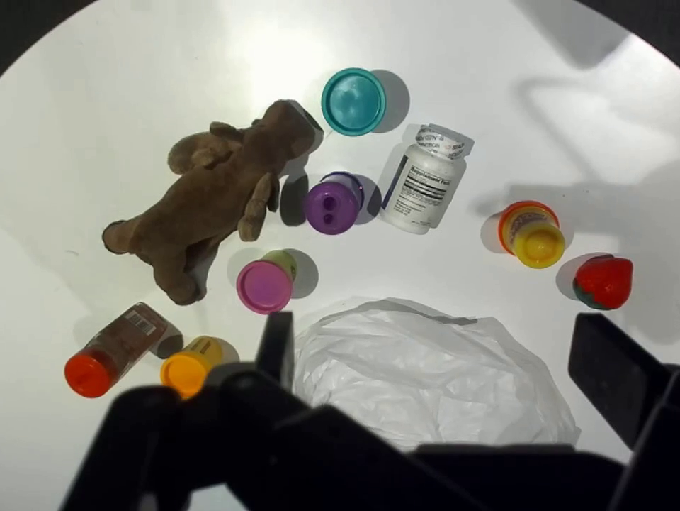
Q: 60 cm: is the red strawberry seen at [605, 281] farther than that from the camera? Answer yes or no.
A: No.
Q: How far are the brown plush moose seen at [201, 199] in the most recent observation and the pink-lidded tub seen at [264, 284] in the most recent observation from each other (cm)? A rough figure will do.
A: 9
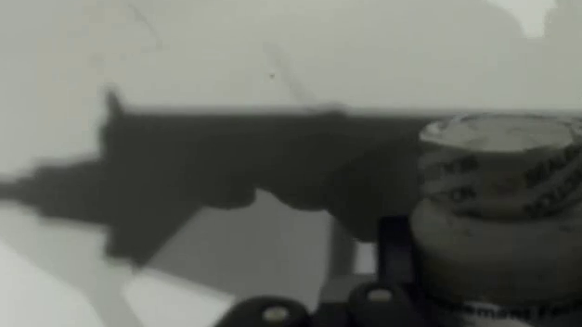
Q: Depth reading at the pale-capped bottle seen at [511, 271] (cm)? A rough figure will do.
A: 14
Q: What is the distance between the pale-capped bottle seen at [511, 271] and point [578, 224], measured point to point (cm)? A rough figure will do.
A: 2
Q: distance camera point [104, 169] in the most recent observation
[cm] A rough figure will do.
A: 18
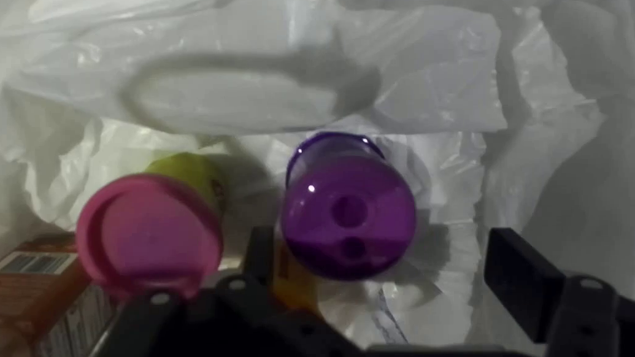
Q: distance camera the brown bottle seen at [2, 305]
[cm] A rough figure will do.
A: 16
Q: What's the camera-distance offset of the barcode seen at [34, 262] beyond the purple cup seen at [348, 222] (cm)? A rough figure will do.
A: 4
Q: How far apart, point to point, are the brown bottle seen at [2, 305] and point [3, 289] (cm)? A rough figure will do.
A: 1
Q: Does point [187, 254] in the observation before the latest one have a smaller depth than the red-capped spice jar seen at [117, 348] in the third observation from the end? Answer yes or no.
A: Yes.
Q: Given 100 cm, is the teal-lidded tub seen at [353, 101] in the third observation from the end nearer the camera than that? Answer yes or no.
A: Yes.
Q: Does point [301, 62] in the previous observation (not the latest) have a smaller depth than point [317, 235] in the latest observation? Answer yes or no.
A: No.
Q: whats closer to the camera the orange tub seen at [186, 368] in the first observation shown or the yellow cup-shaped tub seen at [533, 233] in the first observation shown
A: yellow cup-shaped tub
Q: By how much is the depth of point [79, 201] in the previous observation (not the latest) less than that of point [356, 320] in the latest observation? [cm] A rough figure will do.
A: 3
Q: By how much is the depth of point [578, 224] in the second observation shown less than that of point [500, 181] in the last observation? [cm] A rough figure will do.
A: 6
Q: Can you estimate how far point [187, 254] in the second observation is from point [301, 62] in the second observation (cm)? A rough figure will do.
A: 6
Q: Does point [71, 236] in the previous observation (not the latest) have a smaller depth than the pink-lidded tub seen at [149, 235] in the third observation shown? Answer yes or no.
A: No.
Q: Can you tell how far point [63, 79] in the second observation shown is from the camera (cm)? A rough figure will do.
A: 18
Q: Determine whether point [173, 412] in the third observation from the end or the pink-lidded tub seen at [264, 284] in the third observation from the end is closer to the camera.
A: point [173, 412] in the third observation from the end
